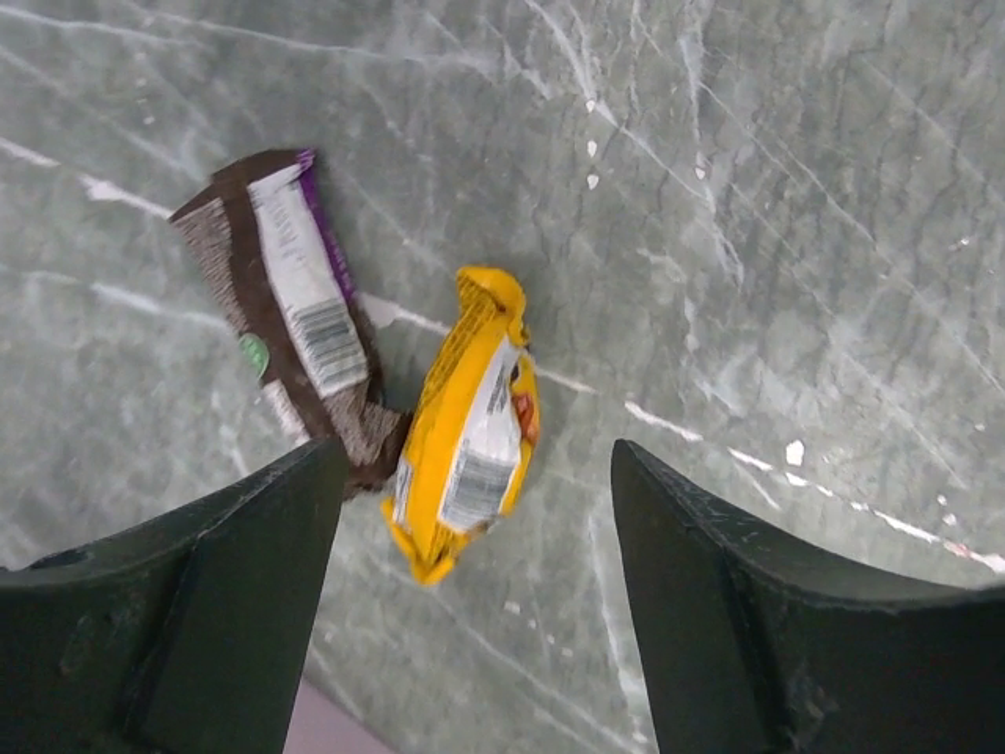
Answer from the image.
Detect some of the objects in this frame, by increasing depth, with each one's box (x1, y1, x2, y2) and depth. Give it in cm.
yellow candy bar: [382, 267, 540, 586], 20.3 cm
brown snack bar wrapper: [170, 149, 411, 498], 21.5 cm

